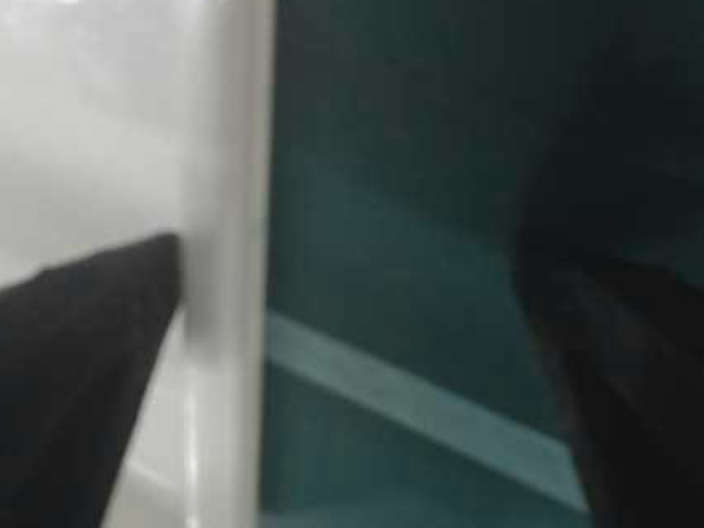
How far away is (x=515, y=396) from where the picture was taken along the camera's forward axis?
18.0 centimetres

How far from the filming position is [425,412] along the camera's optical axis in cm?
19.4

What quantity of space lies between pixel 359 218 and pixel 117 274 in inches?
2.41

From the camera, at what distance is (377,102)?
0.555 ft

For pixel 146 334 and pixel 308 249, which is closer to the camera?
pixel 146 334

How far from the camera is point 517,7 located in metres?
0.149

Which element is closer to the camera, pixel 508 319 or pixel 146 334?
pixel 146 334

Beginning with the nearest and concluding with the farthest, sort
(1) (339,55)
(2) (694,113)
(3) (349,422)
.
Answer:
(2) (694,113), (1) (339,55), (3) (349,422)

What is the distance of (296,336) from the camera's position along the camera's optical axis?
204mm

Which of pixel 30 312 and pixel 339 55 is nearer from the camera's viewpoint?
pixel 30 312

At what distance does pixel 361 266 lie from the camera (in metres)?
0.187

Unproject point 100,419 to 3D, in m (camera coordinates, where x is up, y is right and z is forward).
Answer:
(-0.019, -0.030, 0.130)

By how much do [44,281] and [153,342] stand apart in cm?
2.5

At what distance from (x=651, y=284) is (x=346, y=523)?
119mm

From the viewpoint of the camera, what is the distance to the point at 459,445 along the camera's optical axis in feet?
0.632

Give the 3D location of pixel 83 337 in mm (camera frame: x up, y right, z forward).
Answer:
(-8, -29, 118)

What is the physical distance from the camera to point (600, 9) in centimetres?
14.3

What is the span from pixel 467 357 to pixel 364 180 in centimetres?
3.5

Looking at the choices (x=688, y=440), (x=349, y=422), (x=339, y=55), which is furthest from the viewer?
(x=349, y=422)

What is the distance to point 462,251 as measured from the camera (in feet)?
0.569

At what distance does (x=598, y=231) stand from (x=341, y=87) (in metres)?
0.047

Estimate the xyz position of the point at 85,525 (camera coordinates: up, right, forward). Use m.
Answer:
(-0.030, -0.030, 0.123)

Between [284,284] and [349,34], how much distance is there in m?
0.053
